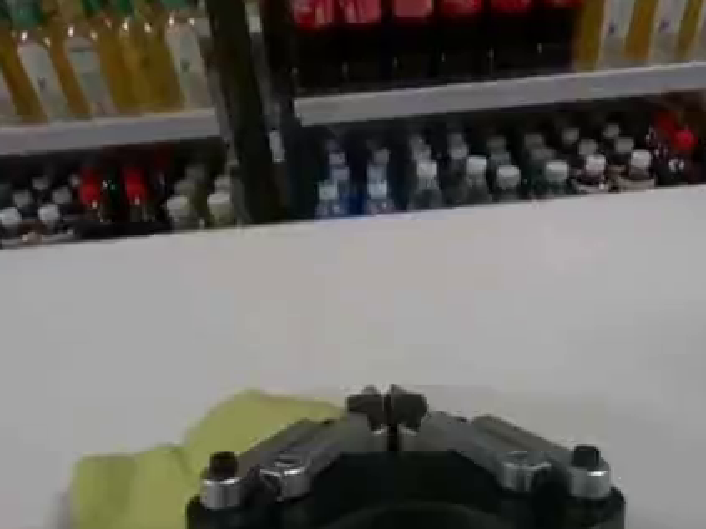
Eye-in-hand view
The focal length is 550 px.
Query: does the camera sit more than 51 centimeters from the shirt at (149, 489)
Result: no
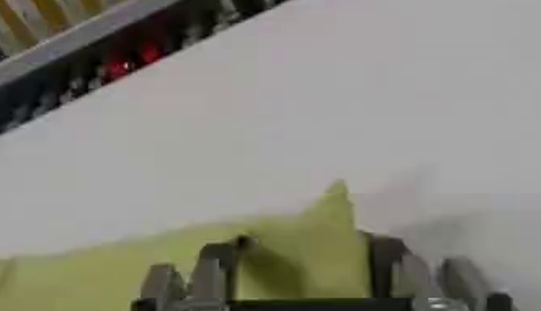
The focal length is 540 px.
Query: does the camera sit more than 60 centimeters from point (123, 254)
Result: no
